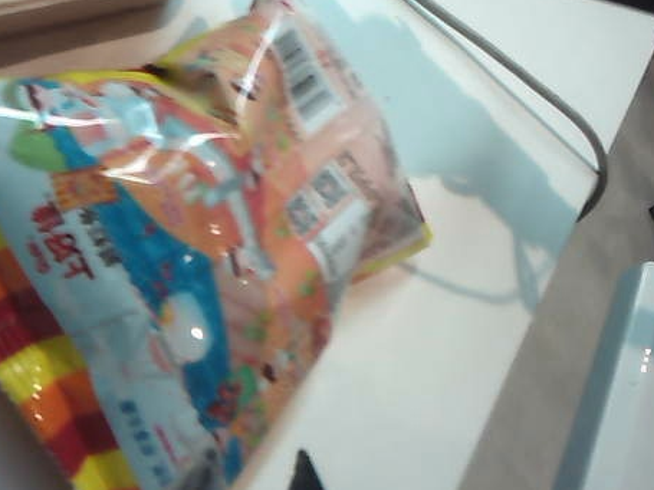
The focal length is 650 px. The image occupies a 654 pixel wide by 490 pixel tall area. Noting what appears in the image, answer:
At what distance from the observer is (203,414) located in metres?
0.17

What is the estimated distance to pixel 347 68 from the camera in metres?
0.24

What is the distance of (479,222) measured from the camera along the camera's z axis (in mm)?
372

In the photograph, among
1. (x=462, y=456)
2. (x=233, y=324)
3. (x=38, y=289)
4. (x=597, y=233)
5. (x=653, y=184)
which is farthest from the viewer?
(x=653, y=184)

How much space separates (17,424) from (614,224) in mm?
2007

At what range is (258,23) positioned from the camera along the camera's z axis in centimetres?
21.1

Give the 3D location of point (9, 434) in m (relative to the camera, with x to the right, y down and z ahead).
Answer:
(-0.090, 0.054, 0.188)

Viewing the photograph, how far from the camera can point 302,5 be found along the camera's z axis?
239mm

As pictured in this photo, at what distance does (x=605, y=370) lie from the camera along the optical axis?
1.408 feet

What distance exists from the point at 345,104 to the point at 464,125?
18.7 centimetres

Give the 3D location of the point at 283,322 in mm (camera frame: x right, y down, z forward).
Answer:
(-13, 23, 193)

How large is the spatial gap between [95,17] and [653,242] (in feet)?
6.99

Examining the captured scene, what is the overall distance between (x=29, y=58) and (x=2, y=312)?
118mm

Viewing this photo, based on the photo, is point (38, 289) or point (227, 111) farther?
point (227, 111)

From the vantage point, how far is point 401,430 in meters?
0.28

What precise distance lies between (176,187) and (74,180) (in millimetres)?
24

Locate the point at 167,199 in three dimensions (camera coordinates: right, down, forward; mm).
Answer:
(-40, -12, 164)

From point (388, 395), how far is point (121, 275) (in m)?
0.16

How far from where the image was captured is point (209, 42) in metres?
0.20

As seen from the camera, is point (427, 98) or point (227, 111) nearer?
point (227, 111)

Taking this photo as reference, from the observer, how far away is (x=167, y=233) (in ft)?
0.54

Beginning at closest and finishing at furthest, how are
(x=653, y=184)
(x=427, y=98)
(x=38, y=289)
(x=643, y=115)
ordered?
(x=38, y=289) → (x=427, y=98) → (x=653, y=184) → (x=643, y=115)

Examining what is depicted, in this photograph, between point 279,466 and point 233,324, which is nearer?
point 233,324
